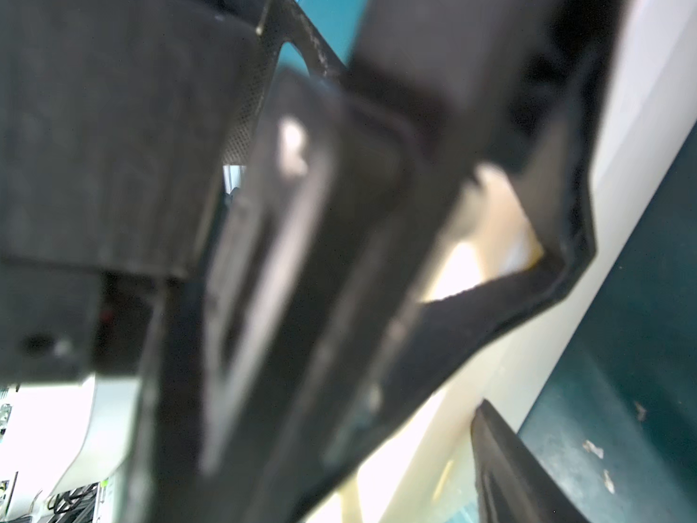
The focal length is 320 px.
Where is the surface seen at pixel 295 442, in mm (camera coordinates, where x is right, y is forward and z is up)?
(-12, 81, -41)

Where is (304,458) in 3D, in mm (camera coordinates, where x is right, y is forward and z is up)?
(-11, 83, -46)

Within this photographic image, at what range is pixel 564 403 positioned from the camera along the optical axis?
0.12 m

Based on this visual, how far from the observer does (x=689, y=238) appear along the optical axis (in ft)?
0.34

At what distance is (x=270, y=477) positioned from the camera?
0.247 ft

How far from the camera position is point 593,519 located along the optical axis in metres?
0.11

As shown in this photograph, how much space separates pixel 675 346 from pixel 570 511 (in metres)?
0.09

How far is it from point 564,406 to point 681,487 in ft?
0.12

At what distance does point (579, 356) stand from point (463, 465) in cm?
6.4

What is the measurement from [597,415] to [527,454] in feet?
0.24

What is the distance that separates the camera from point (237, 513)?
6.4cm

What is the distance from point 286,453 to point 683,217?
0.499ft

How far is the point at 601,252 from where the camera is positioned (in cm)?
10.9

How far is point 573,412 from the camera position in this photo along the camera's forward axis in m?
0.12

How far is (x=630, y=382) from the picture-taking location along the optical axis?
0.365 feet

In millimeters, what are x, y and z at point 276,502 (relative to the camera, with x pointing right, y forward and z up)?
(-18, 87, -58)

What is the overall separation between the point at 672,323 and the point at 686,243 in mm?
27

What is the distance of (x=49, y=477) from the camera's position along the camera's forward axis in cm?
48.8
